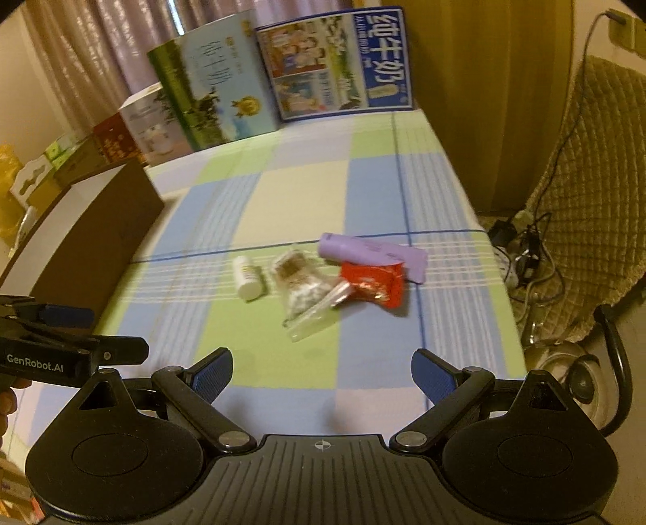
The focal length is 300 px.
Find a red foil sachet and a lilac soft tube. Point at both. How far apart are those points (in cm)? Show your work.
Red foil sachet: pixel (380, 285), depth ≈ 26.6 cm
Lilac soft tube: pixel (335, 246), depth ≈ 30.7 cm
Gap across the image ≈ 5.4 cm
Depth gap = 30.7 - 26.6 = 4.1 cm
Distance = √(gap across the image² + depth gap²) = √(5.4² + 4.1²) = 6.8 cm
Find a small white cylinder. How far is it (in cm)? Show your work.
Pixel: (245, 276)
Edge pixels: (234, 280), (258, 275)
Apparent size = √((258 - 234)² + (280 - 275)²) = 25 px
Real size ≈ 2.6 cm
Depth = focal length · real size / apparent size = 300 · 2.6 / 25 = 31.2 cm
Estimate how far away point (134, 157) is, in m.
0.40
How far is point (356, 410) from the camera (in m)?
0.23
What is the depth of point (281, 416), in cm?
23.6
